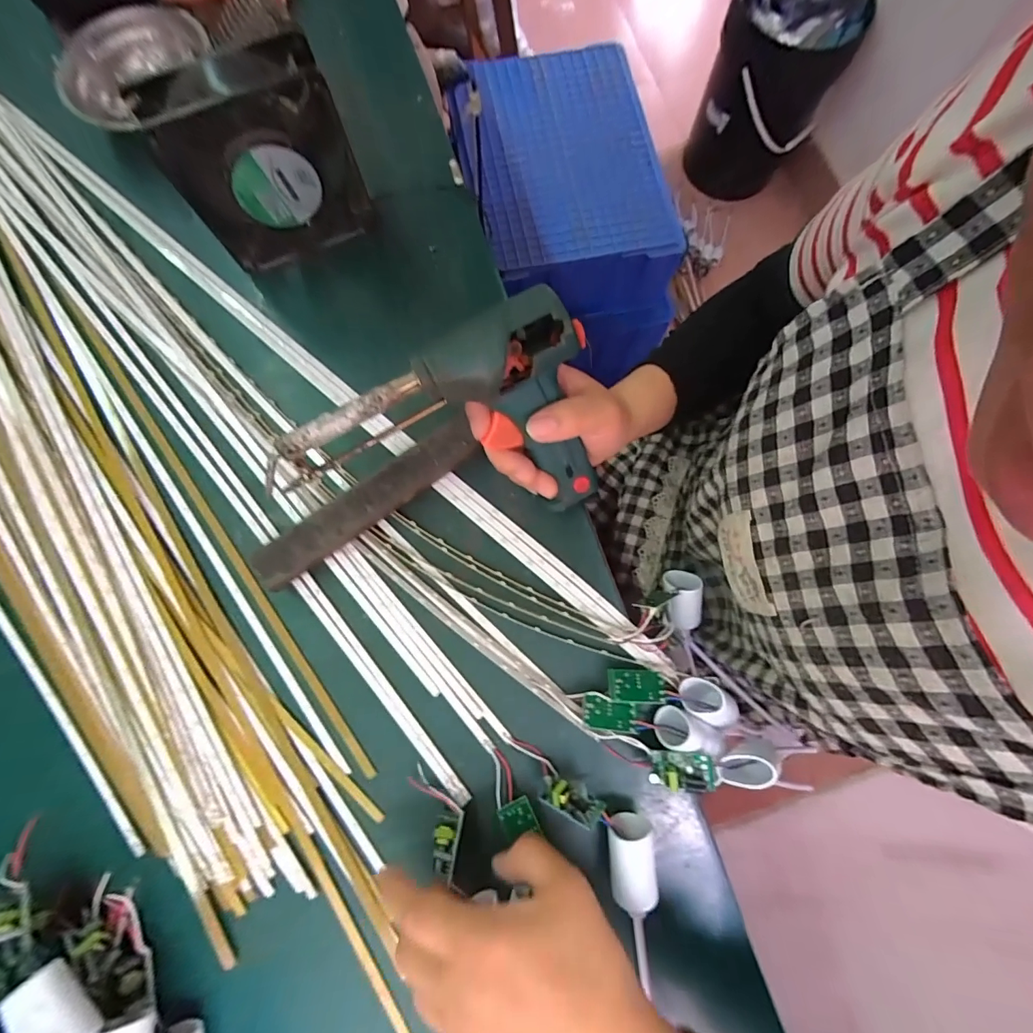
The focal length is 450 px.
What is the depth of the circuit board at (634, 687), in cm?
30.4
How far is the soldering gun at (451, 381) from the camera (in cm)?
26.7
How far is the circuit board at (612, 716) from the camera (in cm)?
29.8
